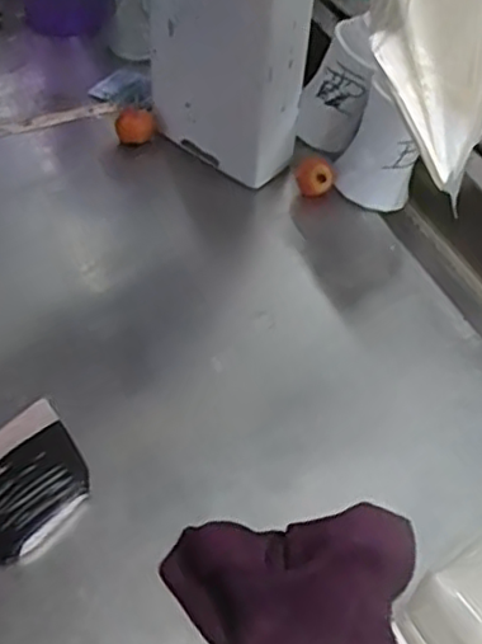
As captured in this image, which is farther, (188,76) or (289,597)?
(188,76)

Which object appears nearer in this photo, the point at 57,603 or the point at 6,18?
the point at 57,603

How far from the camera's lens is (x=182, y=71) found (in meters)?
0.524

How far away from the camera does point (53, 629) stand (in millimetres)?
359

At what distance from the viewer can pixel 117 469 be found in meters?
0.739

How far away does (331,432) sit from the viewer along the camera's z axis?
73.8 cm

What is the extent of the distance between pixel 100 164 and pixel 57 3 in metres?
0.194

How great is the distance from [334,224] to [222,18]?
160 millimetres

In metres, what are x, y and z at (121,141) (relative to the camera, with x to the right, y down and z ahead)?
(-0.089, -0.134, 0.567)

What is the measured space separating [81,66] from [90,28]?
48mm

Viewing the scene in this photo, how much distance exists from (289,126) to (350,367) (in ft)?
0.882

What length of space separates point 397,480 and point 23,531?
16.44 inches

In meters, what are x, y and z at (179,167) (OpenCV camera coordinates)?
(-0.046, -0.117, 0.572)

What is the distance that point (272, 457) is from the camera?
748 mm

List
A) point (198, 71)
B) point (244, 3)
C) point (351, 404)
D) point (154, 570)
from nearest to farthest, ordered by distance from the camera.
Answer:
point (154, 570) → point (244, 3) → point (198, 71) → point (351, 404)

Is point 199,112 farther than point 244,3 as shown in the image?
Yes

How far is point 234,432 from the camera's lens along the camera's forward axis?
744mm

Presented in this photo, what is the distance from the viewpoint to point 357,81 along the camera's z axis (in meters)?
0.544

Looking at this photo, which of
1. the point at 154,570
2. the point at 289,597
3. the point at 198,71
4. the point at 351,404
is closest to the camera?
the point at 289,597

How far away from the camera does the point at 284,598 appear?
33.2 cm

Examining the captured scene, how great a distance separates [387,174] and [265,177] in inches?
3.43

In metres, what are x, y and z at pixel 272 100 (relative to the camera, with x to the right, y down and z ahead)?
(0.021, -0.147, 0.500)

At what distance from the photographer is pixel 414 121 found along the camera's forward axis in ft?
1.076
